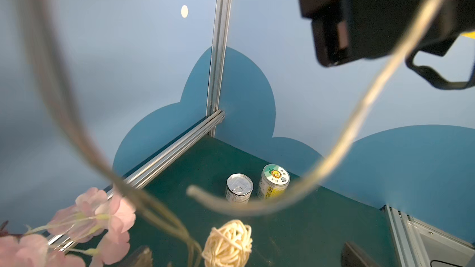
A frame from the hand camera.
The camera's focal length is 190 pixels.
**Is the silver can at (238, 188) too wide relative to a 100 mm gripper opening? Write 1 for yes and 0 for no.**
0

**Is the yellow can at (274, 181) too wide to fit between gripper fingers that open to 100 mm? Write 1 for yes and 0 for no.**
0

